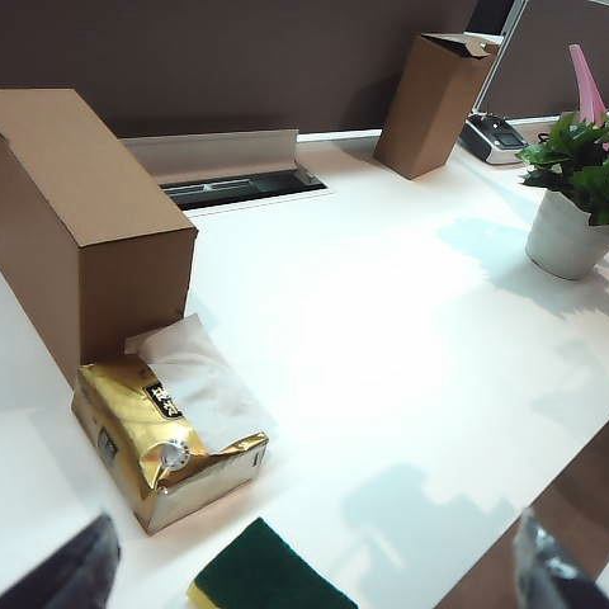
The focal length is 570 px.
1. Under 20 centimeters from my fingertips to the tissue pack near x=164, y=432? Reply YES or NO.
NO
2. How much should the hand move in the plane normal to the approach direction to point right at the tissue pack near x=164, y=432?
left: 15.0 centimeters, down: 21.7 centimeters
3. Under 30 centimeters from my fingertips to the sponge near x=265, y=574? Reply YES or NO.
NO
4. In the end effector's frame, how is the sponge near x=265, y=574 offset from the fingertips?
left: 6.9 centimeters, down: 29.4 centimeters, forward: 20.7 centimeters
